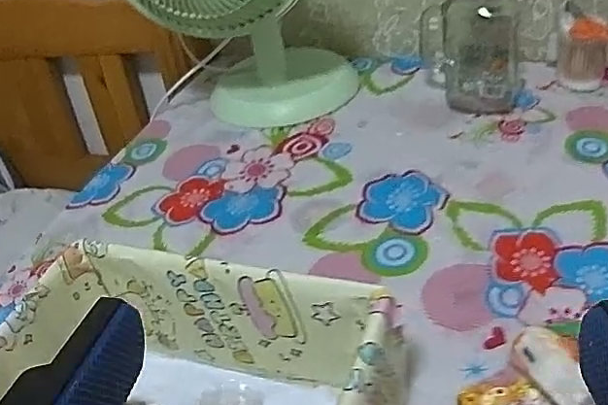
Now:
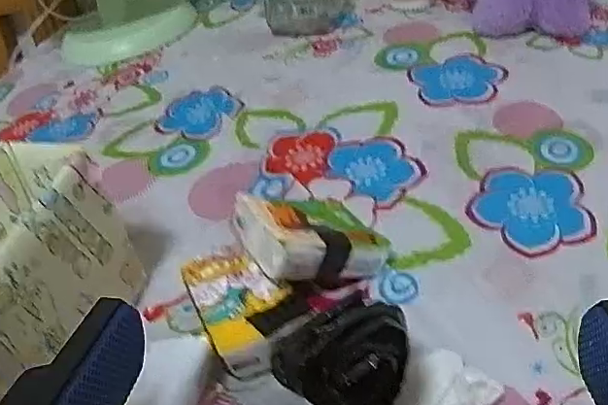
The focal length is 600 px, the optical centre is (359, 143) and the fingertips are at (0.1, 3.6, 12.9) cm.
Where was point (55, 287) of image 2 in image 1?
out of view
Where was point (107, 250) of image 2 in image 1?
[396, 386]
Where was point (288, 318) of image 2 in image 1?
out of view
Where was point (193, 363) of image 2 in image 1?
out of view
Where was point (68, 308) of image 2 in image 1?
out of view
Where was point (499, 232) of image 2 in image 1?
out of view
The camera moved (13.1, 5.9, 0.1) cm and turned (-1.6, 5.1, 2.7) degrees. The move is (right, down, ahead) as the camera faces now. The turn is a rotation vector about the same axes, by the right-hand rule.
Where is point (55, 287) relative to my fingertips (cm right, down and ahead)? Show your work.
Same point in image 1: out of view, so can't triangulate
Estimated depth ≈ 24.8 cm
Right of the camera ≈ -14.2 cm
Down from the camera ≈ 6.7 cm
Offset = (right, down, depth) - fingertips = (-14.2, 6.7, 24.8) - (0.1, 3.6, 12.9) = (-14.3, 3.1, 11.9) cm
If I closed now, would that point be between the fingertips? no
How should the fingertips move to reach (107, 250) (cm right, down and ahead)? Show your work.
Same point in image 1: (396, 386)
Lens distortion: too large to triangulate
Estimated depth ≈ 29.2 cm
Right of the camera ≈ -13.3 cm
Down from the camera ≈ 5.6 cm
Offset = (right, down, depth) - fingertips = (-13.3, 5.6, 29.2) - (0.1, 3.6, 12.9) = (-13.4, 2.0, 16.3) cm
If I closed now, would that point be between the fingertips? no
